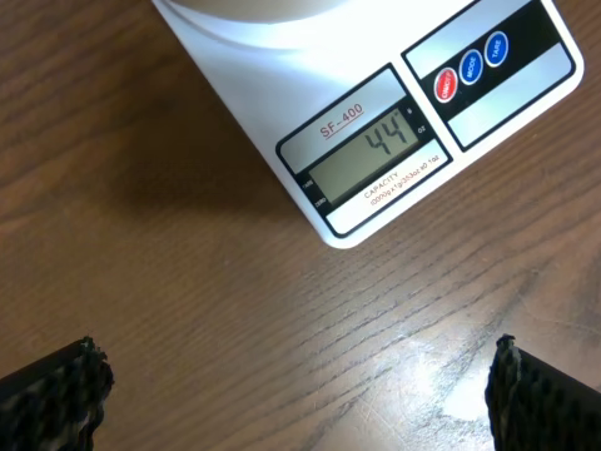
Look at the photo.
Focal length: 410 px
Prompt: Quick one: is the red button located at (446, 82) leftward of the tool tip?
Response: no

Prompt: Before grasping, in my camera's picture, do I need to go up or down to point straight at the scale located at (377, 89)?
Response: up

Prompt: How far away along the pointing direction is the scale located at (377, 89) from the gripper fingertips (centimetres)?
Response: 12.8

